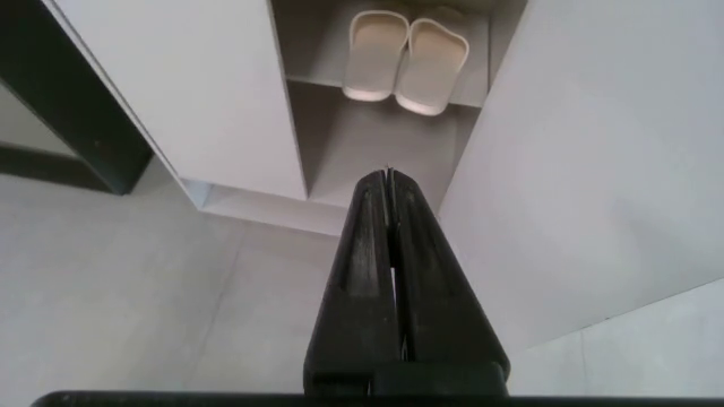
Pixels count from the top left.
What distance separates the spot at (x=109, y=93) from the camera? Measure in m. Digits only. 0.794
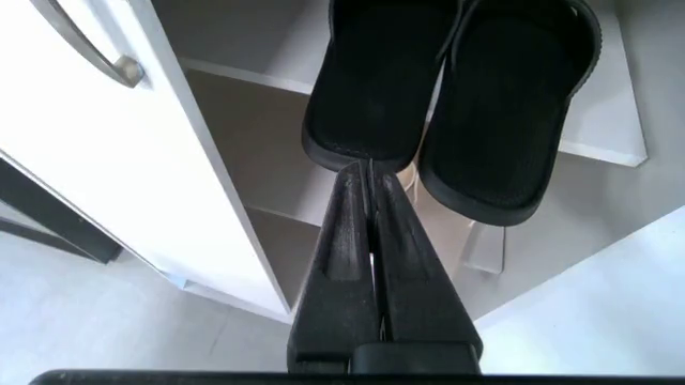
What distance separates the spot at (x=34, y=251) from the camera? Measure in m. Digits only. 0.812
